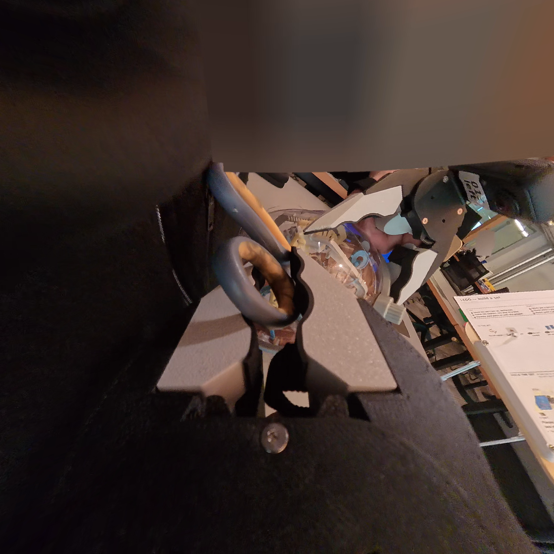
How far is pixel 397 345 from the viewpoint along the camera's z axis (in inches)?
2.99

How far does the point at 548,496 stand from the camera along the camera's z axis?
96.9cm

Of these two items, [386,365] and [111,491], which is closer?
[111,491]

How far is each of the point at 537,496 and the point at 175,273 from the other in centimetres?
172.6

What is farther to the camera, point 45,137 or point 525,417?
point 525,417

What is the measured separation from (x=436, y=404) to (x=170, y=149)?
120mm

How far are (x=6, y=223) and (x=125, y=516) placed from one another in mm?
75

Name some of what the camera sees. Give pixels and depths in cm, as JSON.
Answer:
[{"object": "printed sheet", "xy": [509, 329], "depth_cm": 54.0}, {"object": "ball", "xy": [338, 260], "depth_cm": 23.3}]

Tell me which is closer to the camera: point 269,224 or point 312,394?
point 312,394

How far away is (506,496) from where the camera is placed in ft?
3.42

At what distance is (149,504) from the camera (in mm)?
41

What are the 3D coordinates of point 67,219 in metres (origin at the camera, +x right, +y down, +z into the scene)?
(-0.065, -0.018, 0.072)

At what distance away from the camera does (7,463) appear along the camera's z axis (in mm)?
67

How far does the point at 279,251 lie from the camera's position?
12.3cm

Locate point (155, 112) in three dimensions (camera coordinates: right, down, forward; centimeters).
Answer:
(-4.2, -5.7, 8.0)

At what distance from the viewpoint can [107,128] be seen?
7.1 cm

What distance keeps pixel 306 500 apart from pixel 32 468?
8.9 centimetres

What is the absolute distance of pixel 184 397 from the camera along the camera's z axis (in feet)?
0.20
